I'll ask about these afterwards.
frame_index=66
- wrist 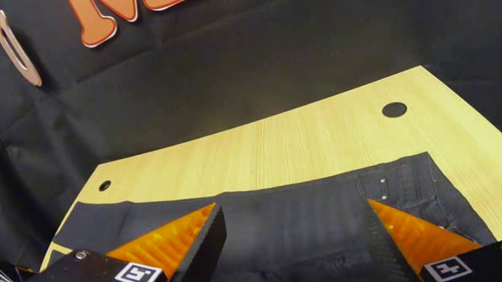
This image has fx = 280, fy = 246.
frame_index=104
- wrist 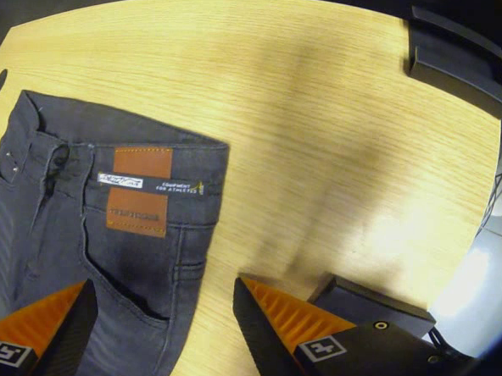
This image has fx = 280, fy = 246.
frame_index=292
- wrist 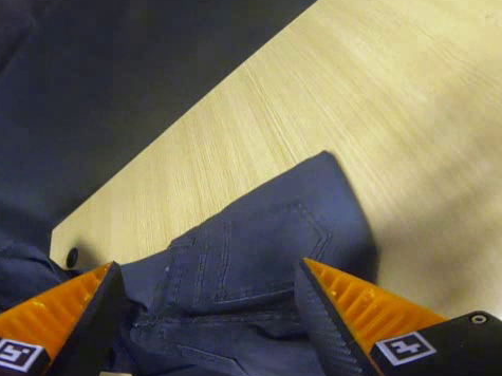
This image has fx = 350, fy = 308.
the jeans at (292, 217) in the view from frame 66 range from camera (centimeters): 39.5
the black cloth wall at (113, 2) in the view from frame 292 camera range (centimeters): 31.7
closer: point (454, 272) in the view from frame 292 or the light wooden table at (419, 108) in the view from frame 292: point (454, 272) in the view from frame 292
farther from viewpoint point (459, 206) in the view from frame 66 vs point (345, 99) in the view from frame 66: point (345, 99) in the view from frame 66
